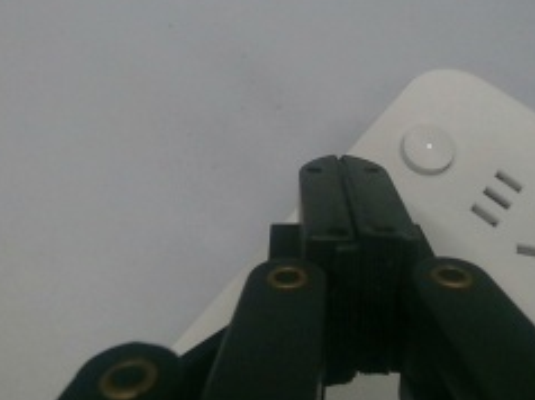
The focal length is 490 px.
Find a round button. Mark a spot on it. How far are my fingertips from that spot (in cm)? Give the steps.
Where the fingertips would meet: at (323, 203), depth ≈ 11.2 cm
Round button: at (428, 147), depth ≈ 13.1 cm
Ahead = object depth − fingertip depth = 13.1 − 11.2 = 1.9 cm
Right of the fingertips ≈ 3.0 cm
Down from the fingertips ≈ -1.4 cm
Straight-line distance = √(ahead² + right² + down²) = √(1.9² + 3.0² + (-1.4)²) = 3.8 cm
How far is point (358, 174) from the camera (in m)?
0.099
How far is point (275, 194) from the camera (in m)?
0.159
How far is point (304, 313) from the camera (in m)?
0.063
